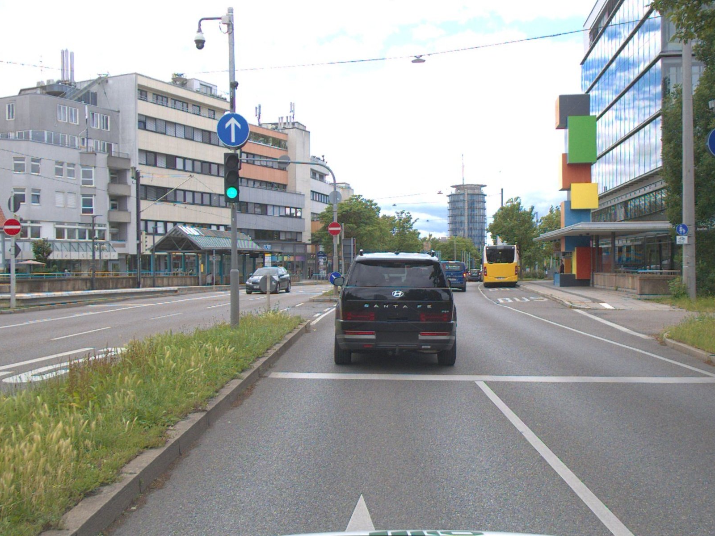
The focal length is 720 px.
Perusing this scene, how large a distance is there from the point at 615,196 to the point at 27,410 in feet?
186

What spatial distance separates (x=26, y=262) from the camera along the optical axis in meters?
72.8

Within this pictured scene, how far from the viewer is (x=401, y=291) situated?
9857 millimetres

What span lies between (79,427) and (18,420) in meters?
0.54

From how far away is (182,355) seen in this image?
8.87 meters

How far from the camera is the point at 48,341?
14.9 m

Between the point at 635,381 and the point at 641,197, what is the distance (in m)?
43.0

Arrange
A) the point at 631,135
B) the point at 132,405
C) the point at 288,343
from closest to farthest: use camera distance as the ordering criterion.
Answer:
the point at 132,405, the point at 288,343, the point at 631,135

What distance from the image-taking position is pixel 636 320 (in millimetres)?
21026

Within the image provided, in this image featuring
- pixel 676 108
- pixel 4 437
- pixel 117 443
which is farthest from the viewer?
pixel 676 108

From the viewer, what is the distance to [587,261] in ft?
154

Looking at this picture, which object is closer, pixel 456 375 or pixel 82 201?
pixel 456 375

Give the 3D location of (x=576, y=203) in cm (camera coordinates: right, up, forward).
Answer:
(1442, 406, 4696)

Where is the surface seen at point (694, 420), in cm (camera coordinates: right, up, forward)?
(345, -149, 726)

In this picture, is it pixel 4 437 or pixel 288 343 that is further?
pixel 288 343

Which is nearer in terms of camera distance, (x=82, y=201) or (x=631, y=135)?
(x=631, y=135)

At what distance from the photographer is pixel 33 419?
5.30 meters

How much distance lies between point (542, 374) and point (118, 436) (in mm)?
6657

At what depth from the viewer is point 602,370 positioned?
10754mm

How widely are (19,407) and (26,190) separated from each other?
73.5m

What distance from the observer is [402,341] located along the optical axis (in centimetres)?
996

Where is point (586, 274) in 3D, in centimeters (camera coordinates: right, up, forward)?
(1503, -42, 4684)

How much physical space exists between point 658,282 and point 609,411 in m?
23.0
